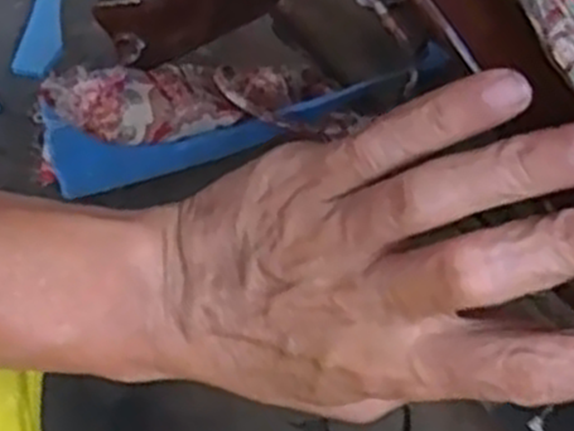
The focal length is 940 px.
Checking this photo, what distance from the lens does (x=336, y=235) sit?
0.918ft

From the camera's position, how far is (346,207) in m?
0.278

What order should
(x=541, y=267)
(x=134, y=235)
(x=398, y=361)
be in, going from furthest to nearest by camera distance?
(x=134, y=235), (x=398, y=361), (x=541, y=267)

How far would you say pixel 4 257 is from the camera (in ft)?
0.981

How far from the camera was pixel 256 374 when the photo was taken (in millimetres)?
319

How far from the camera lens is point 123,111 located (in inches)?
33.67

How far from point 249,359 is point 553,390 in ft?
0.320

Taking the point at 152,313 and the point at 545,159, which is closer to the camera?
the point at 545,159

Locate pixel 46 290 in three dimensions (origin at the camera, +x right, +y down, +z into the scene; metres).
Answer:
(-0.079, 0.025, 0.303)

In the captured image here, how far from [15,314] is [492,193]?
0.154 meters

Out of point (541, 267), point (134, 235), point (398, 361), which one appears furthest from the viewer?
point (134, 235)

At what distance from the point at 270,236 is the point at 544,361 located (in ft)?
0.290

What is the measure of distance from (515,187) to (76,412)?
0.568 m

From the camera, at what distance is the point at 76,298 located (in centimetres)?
30.7

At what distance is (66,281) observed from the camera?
1.002ft

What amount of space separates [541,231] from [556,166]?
0.018 meters

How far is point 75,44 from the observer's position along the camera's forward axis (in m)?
0.980

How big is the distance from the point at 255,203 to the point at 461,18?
8.5 centimetres

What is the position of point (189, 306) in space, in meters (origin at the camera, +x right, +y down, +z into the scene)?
(-0.032, 0.030, 0.312)

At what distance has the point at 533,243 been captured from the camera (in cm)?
25.1

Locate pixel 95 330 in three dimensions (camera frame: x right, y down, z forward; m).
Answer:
(-0.064, 0.038, 0.310)

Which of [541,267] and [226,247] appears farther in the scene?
[226,247]

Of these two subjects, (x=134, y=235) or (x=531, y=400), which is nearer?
(x=531, y=400)
